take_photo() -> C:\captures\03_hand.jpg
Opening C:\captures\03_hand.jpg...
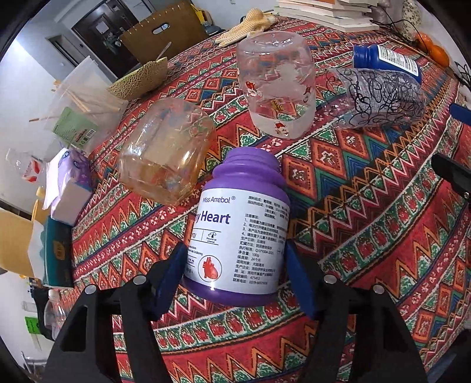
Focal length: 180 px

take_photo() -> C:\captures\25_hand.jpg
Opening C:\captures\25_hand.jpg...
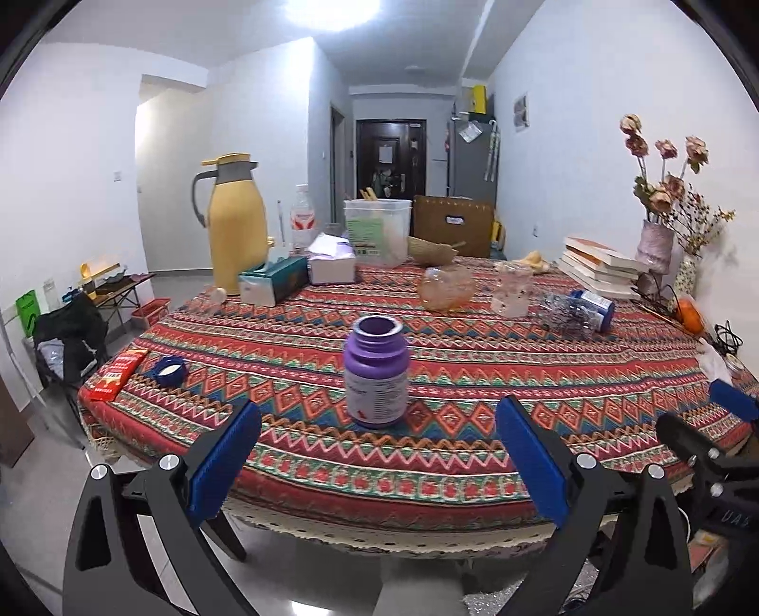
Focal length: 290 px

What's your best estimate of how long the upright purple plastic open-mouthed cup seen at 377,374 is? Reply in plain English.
It's 108 millimetres long.
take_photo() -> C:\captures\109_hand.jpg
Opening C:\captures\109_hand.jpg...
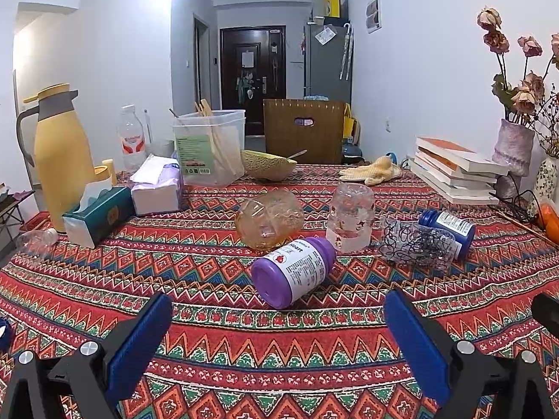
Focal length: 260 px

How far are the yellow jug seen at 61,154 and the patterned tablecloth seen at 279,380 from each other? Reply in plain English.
534 millimetres or so.
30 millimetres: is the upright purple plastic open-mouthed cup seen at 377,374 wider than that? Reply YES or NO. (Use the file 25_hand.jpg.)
YES
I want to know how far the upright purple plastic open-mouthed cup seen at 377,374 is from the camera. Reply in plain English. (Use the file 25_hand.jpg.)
243 millimetres.
